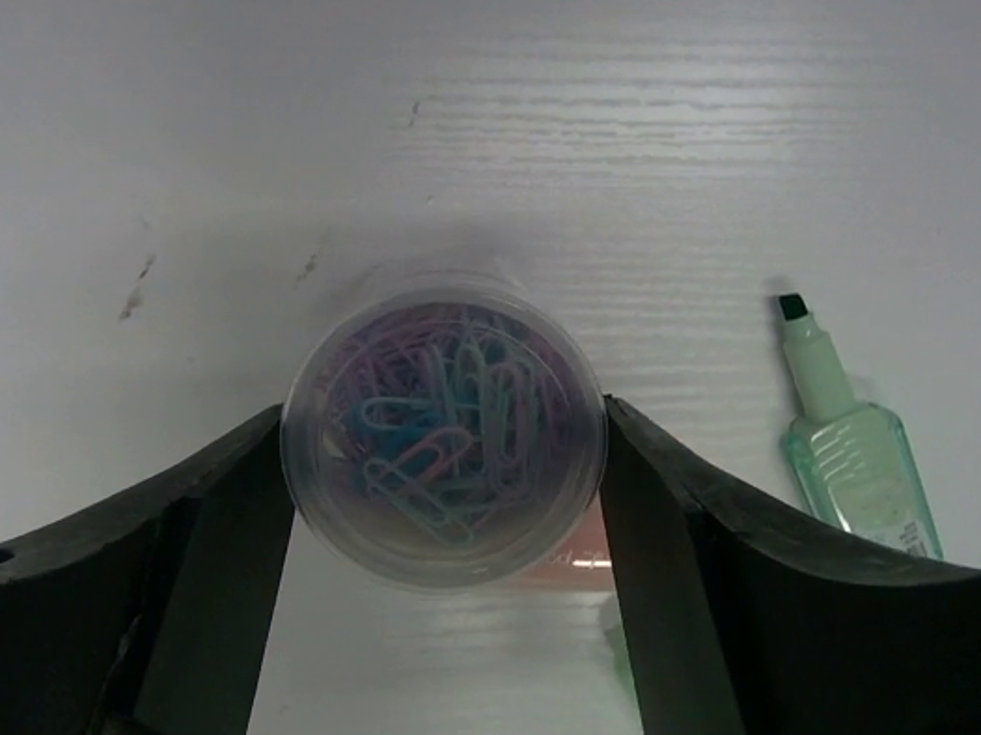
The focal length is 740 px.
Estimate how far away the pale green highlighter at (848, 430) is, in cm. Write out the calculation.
Actual size ≈ 2.8 cm
Endpoints: (783, 452), (896, 414)
Size in the image = √((896 - 783)² + (452 - 414)²) = 119 px
Depth = focal length · actual size / size in the image = 740 · 2.8 / 119 = 17.4 cm
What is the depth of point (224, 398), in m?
0.18
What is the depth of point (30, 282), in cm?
18.1
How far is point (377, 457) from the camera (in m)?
0.13
